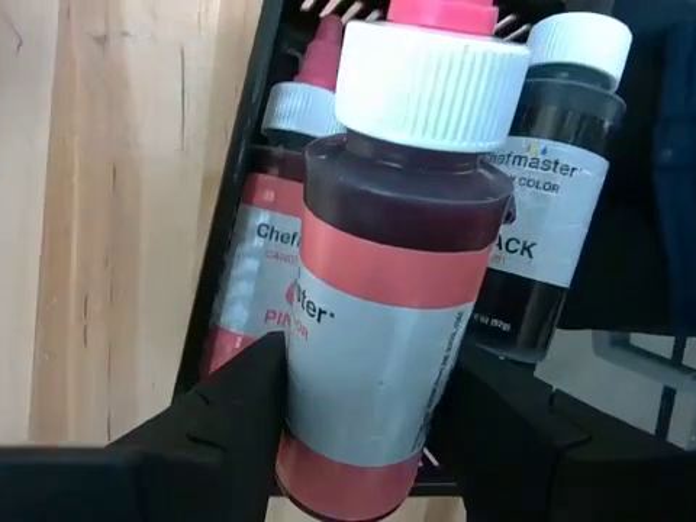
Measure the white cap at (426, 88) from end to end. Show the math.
True size ≈ 2.5 cm
Edges: (340, 75), (516, 102)
Size in pixels = √((516 − 340)² + (102 − 75)²) = 178 px
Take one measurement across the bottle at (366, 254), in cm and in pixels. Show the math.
True size ≈ 2.9 cm
Edges: (300, 247), (484, 269)
Size in pixels = √((484 − 300)² + (269 − 247)²) = 185 px
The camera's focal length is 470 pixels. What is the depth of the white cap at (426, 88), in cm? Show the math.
Depth = focal length × true size / size in pixels = 470 × 2.5 / 178 = 6.6 cm
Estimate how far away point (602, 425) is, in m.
0.06
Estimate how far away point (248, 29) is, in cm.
15.5
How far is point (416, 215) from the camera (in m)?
0.07
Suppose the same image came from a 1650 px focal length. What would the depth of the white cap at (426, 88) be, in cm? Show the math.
Depth = focal length × true size / size in pixels = 1650 × 2.5 / 178 = 23.2 cm
